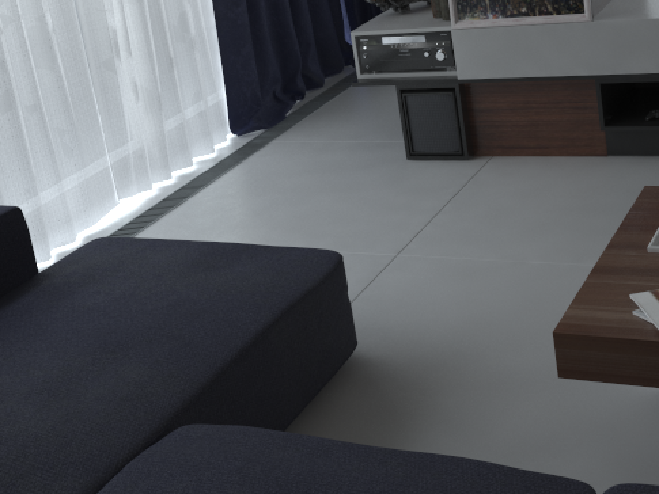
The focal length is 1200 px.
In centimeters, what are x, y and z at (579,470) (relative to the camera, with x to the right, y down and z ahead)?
(51, 45, 259)

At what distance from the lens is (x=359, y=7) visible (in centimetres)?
607

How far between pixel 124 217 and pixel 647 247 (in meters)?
2.33

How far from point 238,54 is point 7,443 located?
316 cm

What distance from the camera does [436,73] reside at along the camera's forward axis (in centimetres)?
447

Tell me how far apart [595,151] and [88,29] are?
74.6 inches

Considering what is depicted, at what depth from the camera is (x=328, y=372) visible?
9.86 feet

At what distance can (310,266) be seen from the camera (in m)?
3.04

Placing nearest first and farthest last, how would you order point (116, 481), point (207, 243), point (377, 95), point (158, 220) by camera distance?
1. point (116, 481)
2. point (207, 243)
3. point (158, 220)
4. point (377, 95)

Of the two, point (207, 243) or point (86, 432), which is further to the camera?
point (207, 243)

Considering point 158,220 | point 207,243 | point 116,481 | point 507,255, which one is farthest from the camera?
point 158,220

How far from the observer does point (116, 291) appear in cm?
300

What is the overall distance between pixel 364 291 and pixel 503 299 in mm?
416

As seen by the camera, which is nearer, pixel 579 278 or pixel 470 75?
pixel 579 278

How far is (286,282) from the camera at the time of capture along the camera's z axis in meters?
2.95

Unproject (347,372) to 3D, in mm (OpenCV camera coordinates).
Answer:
(42, 316, 3127)

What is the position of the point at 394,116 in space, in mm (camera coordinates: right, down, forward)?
(282, -568, 5204)

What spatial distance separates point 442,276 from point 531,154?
1.03 meters

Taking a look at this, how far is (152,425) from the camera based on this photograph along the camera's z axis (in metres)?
2.39

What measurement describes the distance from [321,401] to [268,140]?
231 centimetres

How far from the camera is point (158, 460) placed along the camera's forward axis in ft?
7.43

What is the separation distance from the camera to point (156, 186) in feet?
15.8

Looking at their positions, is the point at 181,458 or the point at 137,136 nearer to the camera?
the point at 181,458
